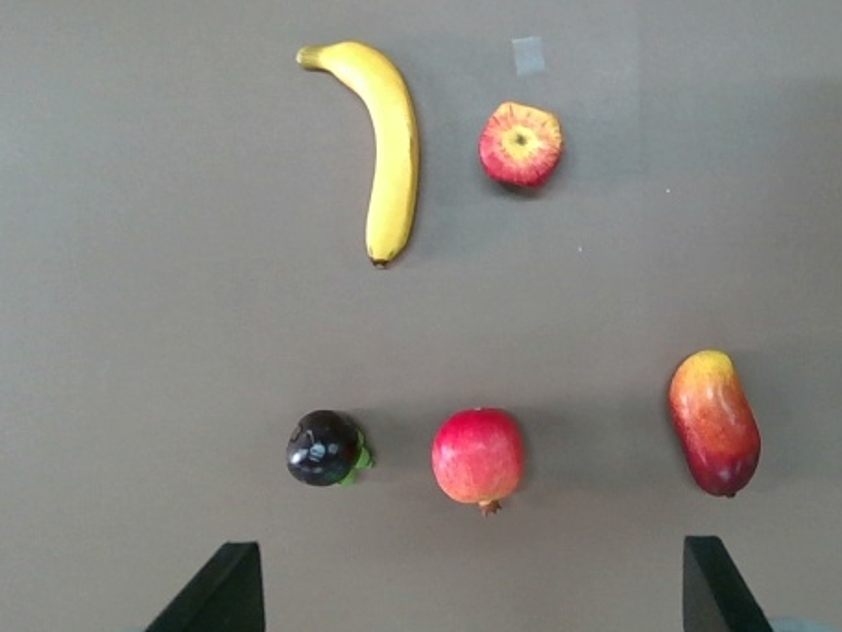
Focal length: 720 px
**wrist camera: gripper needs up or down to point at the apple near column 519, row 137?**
up

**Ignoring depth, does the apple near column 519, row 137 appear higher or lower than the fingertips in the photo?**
higher

